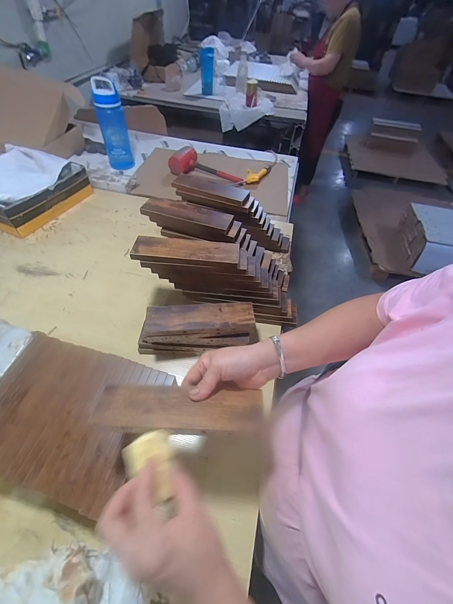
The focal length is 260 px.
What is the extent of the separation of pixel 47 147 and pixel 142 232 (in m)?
0.719

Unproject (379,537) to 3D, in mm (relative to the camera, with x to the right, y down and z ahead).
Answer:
(115, 177, 194)

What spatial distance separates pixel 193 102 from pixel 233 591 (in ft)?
7.644

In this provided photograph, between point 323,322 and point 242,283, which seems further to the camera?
point 242,283

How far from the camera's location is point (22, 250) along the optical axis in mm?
741

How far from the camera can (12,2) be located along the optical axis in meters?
1.132

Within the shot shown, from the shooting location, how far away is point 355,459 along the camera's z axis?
229 millimetres

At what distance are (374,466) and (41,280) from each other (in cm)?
78.4

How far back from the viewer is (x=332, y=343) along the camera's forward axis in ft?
1.209

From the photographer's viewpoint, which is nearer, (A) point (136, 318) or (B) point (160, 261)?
(B) point (160, 261)

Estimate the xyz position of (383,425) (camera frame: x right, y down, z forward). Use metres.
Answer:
(0.133, 0.105, 0.219)

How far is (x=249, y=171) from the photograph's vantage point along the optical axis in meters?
1.159

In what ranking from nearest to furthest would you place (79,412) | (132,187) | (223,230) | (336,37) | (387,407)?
(387,407) → (79,412) → (223,230) → (132,187) → (336,37)

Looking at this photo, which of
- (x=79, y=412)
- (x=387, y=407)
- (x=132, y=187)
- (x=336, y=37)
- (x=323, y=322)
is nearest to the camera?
(x=387, y=407)

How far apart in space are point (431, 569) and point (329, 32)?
2.846m

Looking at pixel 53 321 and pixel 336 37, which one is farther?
pixel 336 37

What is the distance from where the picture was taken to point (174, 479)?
0.278m

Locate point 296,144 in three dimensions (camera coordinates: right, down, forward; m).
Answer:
(0.514, -1.163, 1.896)

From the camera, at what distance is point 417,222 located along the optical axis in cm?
203.5

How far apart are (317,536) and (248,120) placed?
2005mm

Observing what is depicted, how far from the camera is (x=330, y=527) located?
23.0 cm

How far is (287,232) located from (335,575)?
2.642 feet

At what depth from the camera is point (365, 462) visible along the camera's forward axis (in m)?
0.221
